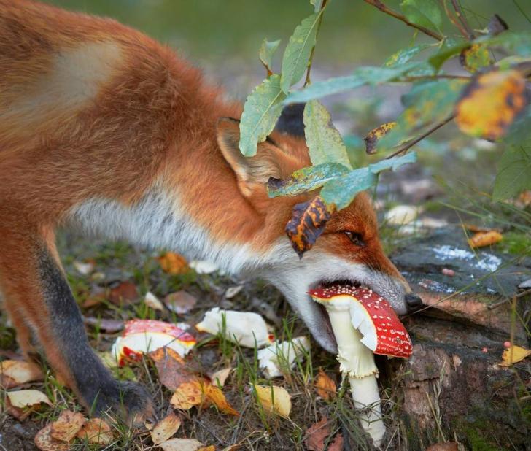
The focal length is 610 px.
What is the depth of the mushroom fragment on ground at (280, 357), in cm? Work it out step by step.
Endpoints: (259, 367), (309, 343)
Actual size ≈ 28.4 cm
Size in the image = √((309 − 259)² + (367 − 343)²) = 55 px
Distance = focal length × actual size / size in the image = 610 × 28.4 / 55 = 315.0 cm
